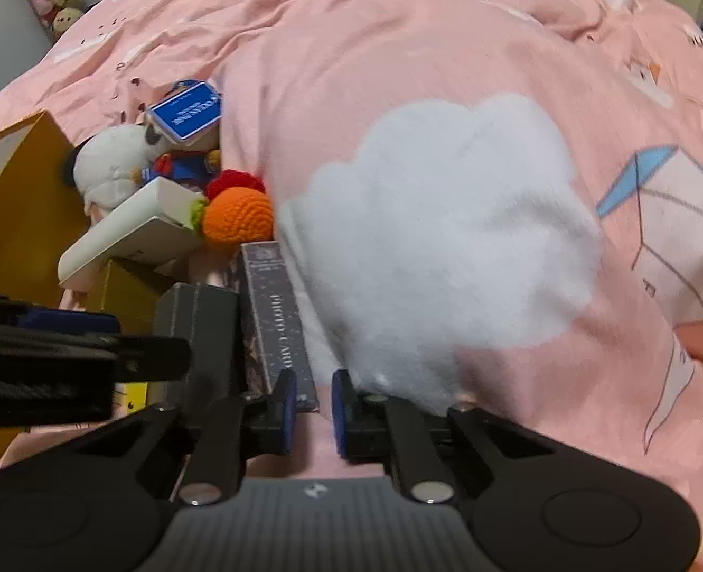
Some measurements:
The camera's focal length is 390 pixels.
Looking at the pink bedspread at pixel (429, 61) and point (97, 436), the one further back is the pink bedspread at pixel (429, 61).
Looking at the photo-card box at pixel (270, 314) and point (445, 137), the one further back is the photo-card box at pixel (270, 314).
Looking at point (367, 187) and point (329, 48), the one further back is point (329, 48).
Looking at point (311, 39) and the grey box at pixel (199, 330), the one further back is point (311, 39).
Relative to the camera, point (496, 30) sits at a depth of 6 in.
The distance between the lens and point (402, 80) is 6 in.
